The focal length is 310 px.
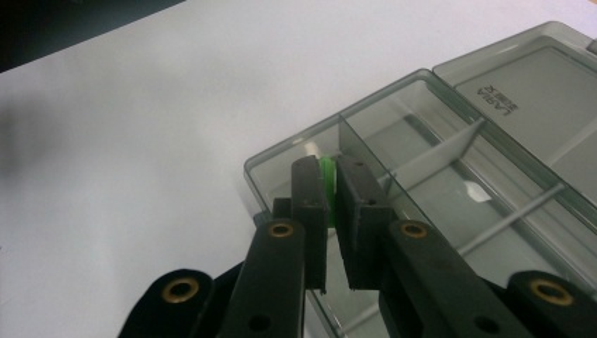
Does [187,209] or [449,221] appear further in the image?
[187,209]

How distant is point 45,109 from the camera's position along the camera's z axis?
0.27 metres

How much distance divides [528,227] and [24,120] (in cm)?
39.3

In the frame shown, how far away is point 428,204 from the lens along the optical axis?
7.46 inches

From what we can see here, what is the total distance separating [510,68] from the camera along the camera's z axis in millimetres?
224

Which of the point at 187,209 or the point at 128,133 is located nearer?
the point at 187,209

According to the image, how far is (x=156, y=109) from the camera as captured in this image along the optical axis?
0.26m

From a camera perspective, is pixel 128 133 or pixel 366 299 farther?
pixel 128 133

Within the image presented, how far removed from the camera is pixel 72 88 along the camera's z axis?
0.28m

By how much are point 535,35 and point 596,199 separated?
0.447ft

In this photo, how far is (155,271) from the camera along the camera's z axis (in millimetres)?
189

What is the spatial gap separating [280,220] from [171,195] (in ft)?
0.54

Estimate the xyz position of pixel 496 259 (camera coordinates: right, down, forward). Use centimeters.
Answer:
(11.0, 5.1, 16.8)

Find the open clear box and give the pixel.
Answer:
(451, 162)

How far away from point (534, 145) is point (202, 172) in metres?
0.22

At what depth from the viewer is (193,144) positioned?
0.23 metres

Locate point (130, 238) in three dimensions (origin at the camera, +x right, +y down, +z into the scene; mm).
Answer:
(-111, 47, 202)

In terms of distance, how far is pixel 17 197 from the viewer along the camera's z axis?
0.23 metres
